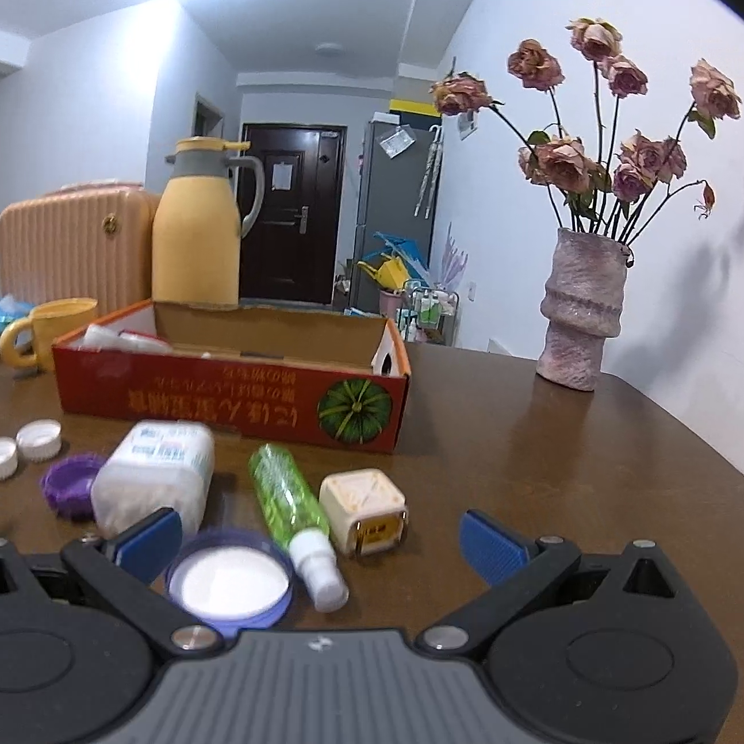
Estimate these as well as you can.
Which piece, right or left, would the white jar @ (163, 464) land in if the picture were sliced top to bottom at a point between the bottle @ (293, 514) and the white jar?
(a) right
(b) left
b
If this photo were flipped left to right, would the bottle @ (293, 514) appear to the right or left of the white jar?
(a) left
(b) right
a
